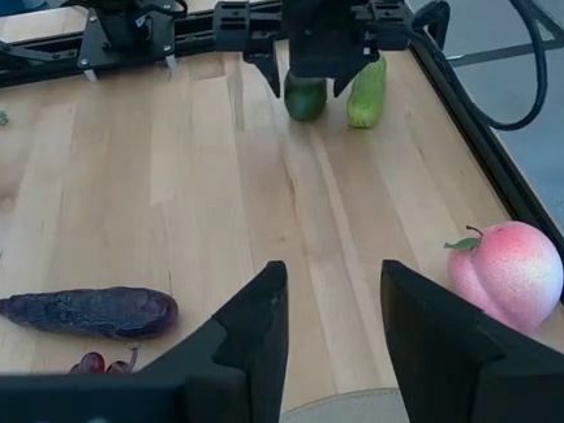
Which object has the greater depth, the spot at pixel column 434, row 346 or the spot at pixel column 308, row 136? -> the spot at pixel column 308, row 136
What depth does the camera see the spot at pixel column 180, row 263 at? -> 0.388 m
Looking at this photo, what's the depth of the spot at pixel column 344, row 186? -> 0.424 m
